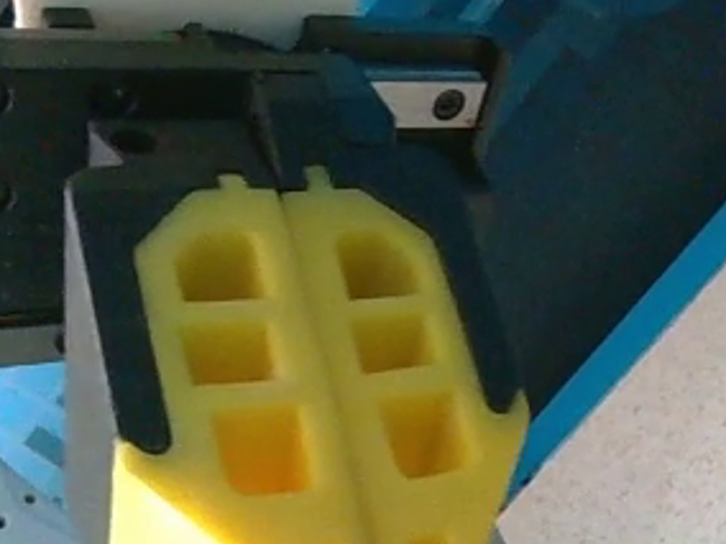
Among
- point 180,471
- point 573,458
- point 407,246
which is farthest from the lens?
point 573,458

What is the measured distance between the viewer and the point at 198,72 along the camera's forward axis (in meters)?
0.137

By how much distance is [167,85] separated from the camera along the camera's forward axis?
0.447 feet

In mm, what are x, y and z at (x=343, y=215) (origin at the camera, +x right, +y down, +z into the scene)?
(-2, -7, 129)

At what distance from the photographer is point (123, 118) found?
135 millimetres

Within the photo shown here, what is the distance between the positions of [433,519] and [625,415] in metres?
0.592

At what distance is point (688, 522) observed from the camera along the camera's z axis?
548 millimetres

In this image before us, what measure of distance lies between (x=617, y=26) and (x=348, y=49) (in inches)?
24.59

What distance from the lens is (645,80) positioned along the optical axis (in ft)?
2.459

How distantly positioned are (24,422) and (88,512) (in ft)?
2.278

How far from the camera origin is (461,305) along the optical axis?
0.418ft

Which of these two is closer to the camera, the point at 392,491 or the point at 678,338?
the point at 392,491

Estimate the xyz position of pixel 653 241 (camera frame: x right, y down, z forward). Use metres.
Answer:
(0.225, -0.023, 0.779)

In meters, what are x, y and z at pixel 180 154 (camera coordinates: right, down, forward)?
(-0.023, -0.015, 0.129)

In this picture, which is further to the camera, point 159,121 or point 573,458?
point 573,458

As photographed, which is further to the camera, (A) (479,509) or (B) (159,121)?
(B) (159,121)

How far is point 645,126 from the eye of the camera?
2.486 feet

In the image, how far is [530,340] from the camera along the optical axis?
0.788 m

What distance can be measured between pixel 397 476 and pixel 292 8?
0.242 ft

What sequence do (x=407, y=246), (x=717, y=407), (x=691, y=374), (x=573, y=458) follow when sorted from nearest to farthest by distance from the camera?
(x=407, y=246)
(x=717, y=407)
(x=691, y=374)
(x=573, y=458)

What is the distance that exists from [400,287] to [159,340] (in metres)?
0.033

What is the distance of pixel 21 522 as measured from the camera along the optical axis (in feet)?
1.394

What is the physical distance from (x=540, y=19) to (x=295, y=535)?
26.57 inches
